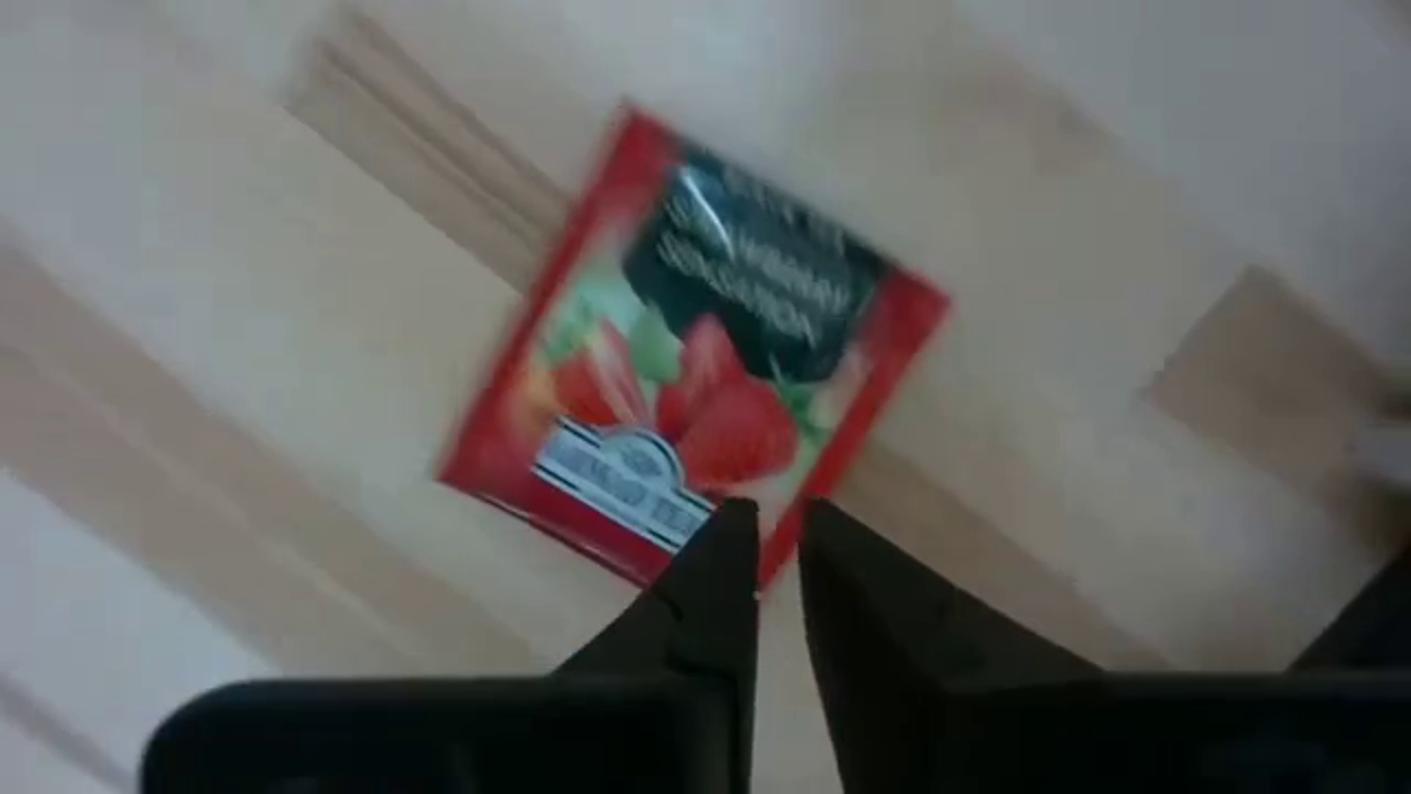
- Judging by the image, how wide do you think the red tea sachet is, in cm?
= 6.5
